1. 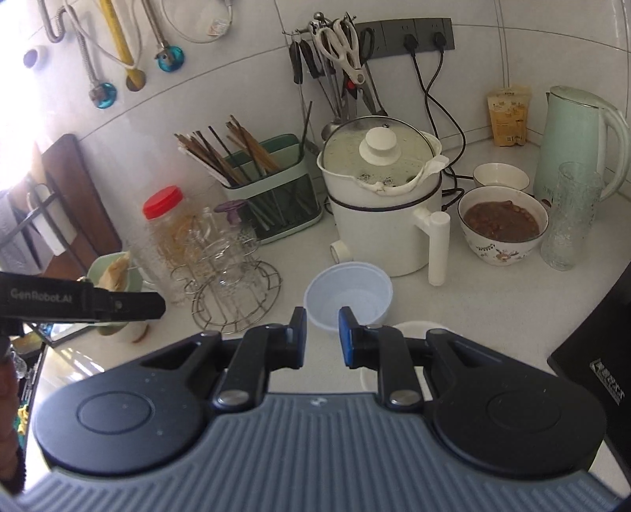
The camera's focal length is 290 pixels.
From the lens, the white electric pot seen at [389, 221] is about 36.5 cm away.
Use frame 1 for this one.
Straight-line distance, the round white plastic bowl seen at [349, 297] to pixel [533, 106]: 76.0 cm.
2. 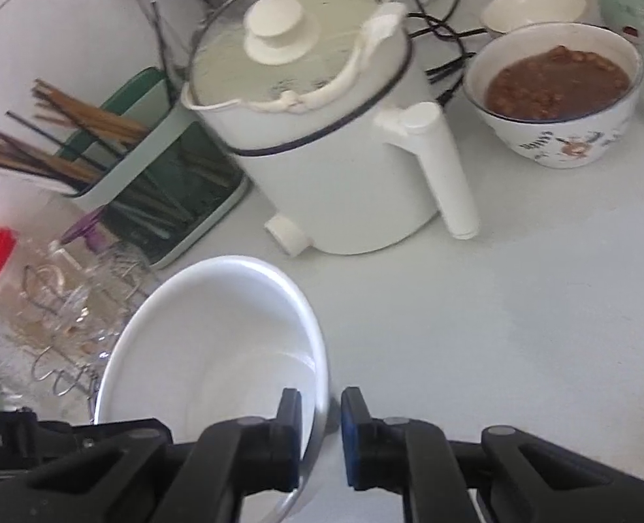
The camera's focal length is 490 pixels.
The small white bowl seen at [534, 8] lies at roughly 43.2 cm from the camera.
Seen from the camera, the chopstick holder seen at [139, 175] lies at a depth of 48.0 cm.
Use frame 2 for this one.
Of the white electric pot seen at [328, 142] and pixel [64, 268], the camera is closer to the white electric pot seen at [328, 142].
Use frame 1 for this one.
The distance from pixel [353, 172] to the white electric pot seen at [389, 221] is 8.0 cm.
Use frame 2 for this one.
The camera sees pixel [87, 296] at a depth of 34.4 cm.
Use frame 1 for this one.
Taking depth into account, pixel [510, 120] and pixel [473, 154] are 16.8 cm apart.
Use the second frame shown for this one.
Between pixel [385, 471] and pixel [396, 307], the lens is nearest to pixel [385, 471].
